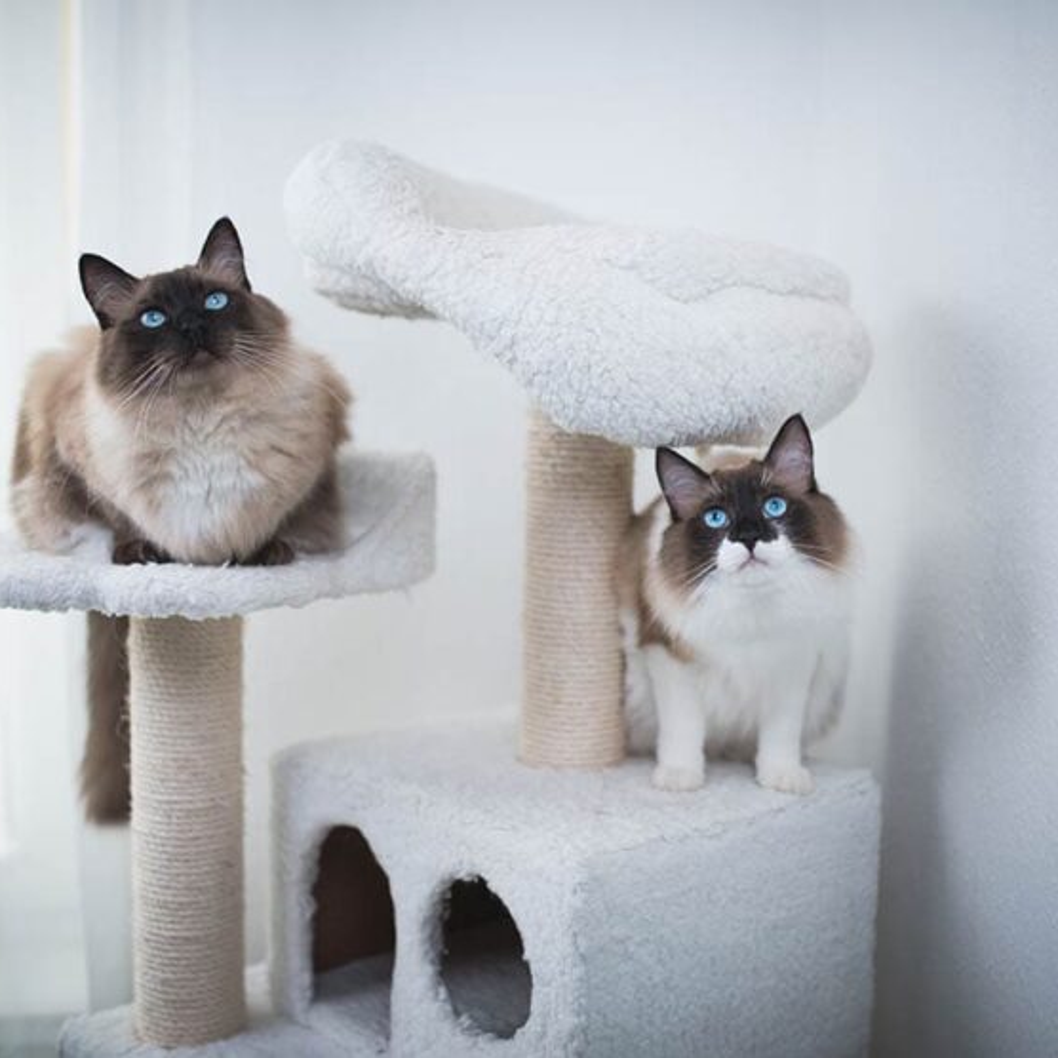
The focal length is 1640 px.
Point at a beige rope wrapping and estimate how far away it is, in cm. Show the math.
Location: (189, 826)
Edge pixels: (185, 621), (189, 1039)
Size in the image = √((189 − 185)² + (1039 − 621)²) = 418 px
True size ≈ 31.7 cm
Distance = focal length × true size / size in the image = 1640 × 31.7 / 418 = 124.4 cm
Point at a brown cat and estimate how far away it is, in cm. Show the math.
Location: (172, 451)
Edge pixels: (86, 811), (229, 223)
Size in the image = √((229 − 86)² + (811 − 223)²) = 605 px
True size ≈ 43.0 cm
Distance = focal length × true size / size in the image = 1640 × 43.0 / 605 = 116.6 cm
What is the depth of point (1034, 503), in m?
1.207
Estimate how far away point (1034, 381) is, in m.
1.202
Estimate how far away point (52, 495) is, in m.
1.207
